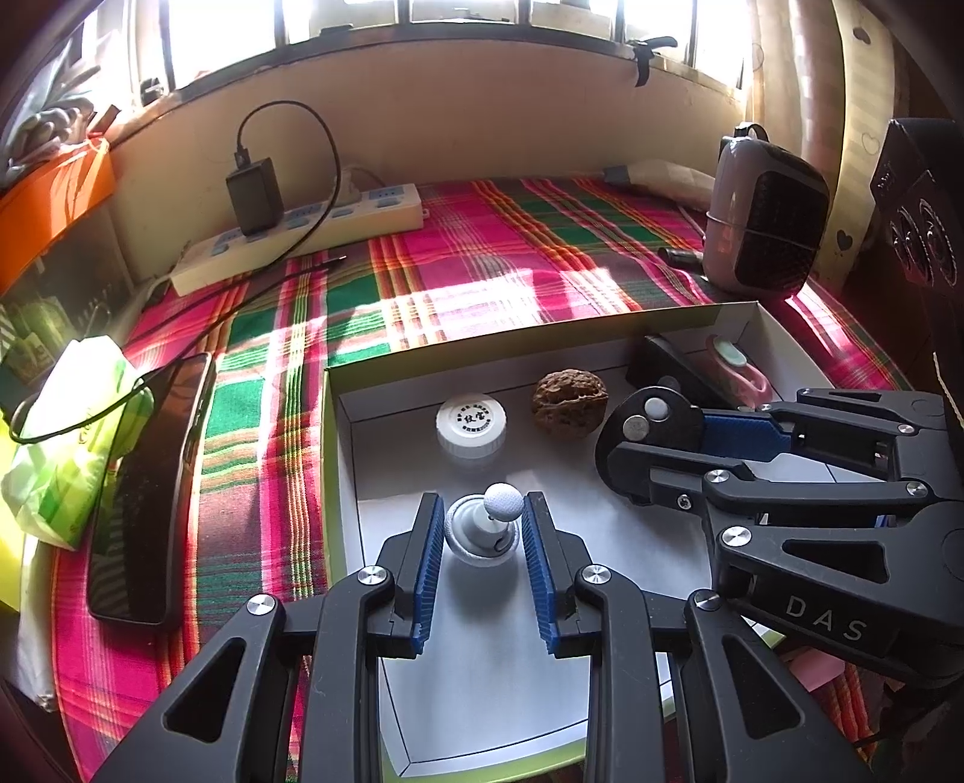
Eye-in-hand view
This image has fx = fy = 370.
The photo places the white knob at (x=503, y=501) at a depth of 10 cm.
A straight line from the white power strip at (x=386, y=210) to the white knob at (x=503, y=501) would be 28 cm long.
